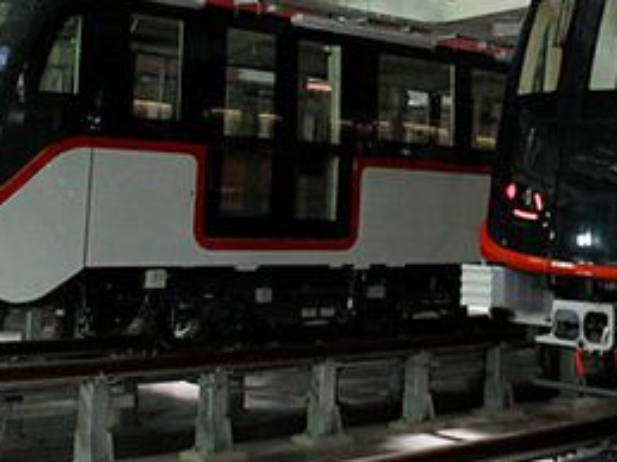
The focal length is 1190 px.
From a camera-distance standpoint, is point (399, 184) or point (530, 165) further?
point (399, 184)

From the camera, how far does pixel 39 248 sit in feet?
25.6

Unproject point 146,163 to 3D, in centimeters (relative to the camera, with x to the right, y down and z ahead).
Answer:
(-106, -46, 818)

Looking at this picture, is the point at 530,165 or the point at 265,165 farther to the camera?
the point at 265,165

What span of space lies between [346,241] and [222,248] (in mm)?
1131

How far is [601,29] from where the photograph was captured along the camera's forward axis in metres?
6.16

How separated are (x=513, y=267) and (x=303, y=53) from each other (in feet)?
11.1

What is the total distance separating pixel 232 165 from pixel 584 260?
3.41 metres

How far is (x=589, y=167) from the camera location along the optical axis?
5.96 meters

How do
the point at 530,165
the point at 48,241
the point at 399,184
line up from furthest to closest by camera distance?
the point at 399,184
the point at 48,241
the point at 530,165

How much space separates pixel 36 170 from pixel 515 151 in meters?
3.10

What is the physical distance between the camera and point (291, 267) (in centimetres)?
926

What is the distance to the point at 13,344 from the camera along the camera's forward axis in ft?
32.6

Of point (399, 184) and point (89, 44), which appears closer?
point (89, 44)

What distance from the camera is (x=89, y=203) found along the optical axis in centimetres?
796

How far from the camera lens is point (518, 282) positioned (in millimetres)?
6254

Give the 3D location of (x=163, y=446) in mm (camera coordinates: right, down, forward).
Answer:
(-966, 1462, 8480)

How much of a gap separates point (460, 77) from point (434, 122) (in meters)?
0.52

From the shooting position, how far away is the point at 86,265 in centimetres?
799

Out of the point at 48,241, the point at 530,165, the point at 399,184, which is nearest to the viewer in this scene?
the point at 530,165

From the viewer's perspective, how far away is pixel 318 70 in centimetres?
912

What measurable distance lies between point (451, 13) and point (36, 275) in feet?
18.2

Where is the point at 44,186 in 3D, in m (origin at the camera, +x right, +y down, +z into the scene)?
(-1.63, -0.29, 7.76)
